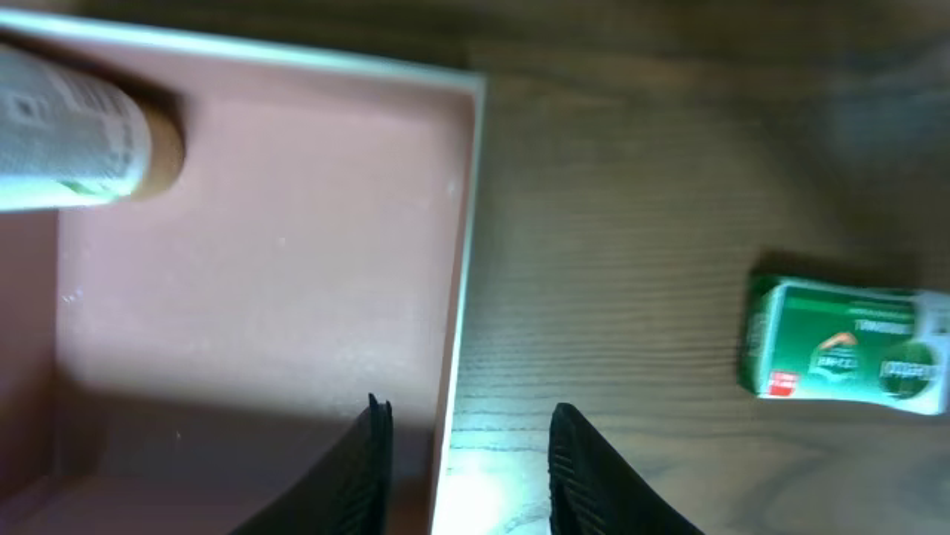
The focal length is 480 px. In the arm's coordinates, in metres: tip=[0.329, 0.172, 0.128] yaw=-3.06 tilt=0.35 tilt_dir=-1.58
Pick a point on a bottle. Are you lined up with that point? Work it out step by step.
Bottle: pixel (91, 141)
Going straight down, the gripper lands at: (462, 312)
Error right in the image ~ -0.128 m
Error up in the image ~ 0.070 m
Image right, in the arm's axes = (cos(yaw), sin(yaw)) = (cos(-3.06), sin(-3.06)) = (-0.997, -0.082)
Image up, in the arm's axes = (-sin(yaw), cos(yaw)) = (0.082, -0.997)
Move = error right * image right + error up * image up = -0.128 * (-0.997, -0.082) + 0.070 * (0.082, -0.997) = (0.133, -0.059) m
Target = tip + move = (0.329, 0.172) + (0.133, -0.059) = (0.462, 0.113) m
Distance to move = sqrt(0.133**2 + (-0.059)**2) = 0.145 m
Lined up (within 0.02 m)? 0.145 >= 0.02, so no
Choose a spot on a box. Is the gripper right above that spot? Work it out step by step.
Box: pixel (846, 344)
Going straight down, the gripper lands at: (462, 312)
Error right in the image ~ 0.172 m
Error up in the image ~ -0.009 m
Image right, in the arm's axes = (cos(yaw), sin(yaw)) = (cos(-3.06), sin(-3.06)) = (-0.997, -0.082)
Image up, in the arm's axes = (-sin(yaw), cos(yaw)) = (0.082, -0.997)
Move = error right * image right + error up * image up = 0.172 * (-0.997, -0.082) + (-0.009) * (0.082, -0.997) = (-0.172, -0.005) m
Target = tip + move = (0.329, 0.172) + (-0.172, -0.005) = (0.157, 0.167) m
Distance to move = sqrt((-0.172)**2 + (-0.005)**2) = 0.172 m
Lined up (within 0.02 m)? 0.172 >= 0.02, so no
